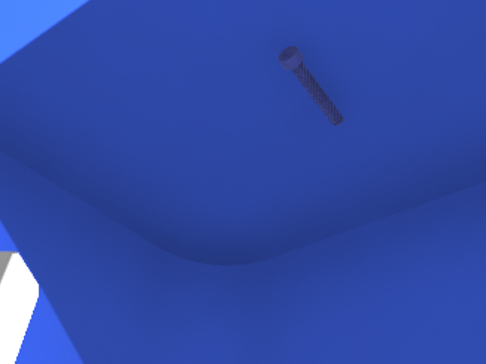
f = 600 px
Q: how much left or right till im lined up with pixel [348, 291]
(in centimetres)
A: About 2.3 cm right, I think.
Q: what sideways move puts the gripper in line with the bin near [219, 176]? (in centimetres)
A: Roughly 2.2 cm left.
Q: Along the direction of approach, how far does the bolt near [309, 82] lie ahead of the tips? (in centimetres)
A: The bolt near [309, 82] is 5.9 cm ahead.
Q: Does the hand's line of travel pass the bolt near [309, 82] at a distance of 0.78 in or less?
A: Yes.
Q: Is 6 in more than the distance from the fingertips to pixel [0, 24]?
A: Yes.
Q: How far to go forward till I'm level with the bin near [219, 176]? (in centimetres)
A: 6.6 cm forward.
